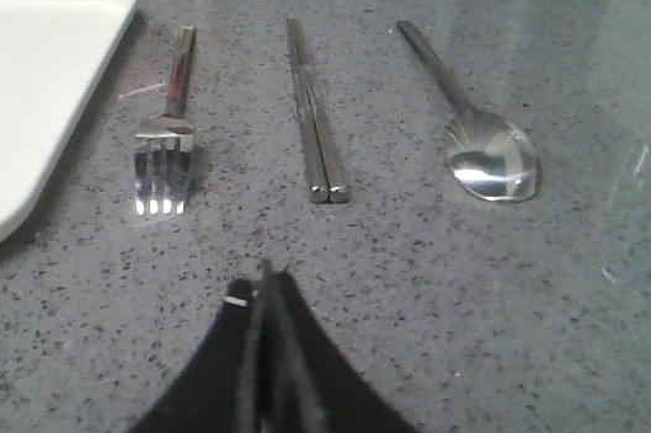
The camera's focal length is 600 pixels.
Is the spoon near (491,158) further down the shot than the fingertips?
no

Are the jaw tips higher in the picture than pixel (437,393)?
yes

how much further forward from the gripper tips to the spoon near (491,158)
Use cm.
about 13.5 cm

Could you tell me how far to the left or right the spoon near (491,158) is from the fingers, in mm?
right by 93 mm

